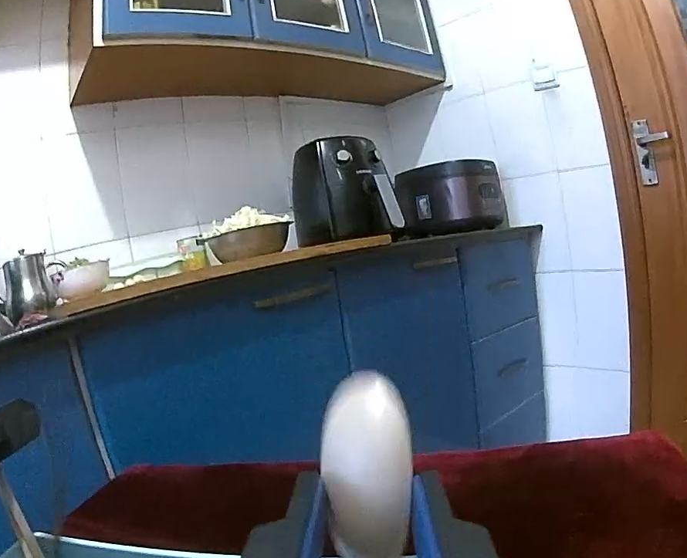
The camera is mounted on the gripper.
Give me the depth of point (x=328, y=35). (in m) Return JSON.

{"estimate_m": 1.147}

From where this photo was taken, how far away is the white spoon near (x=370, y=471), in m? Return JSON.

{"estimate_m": 0.108}

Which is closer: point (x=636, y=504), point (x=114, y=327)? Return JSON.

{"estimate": "point (x=636, y=504)"}

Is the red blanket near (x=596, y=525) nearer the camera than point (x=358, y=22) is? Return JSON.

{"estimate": true}

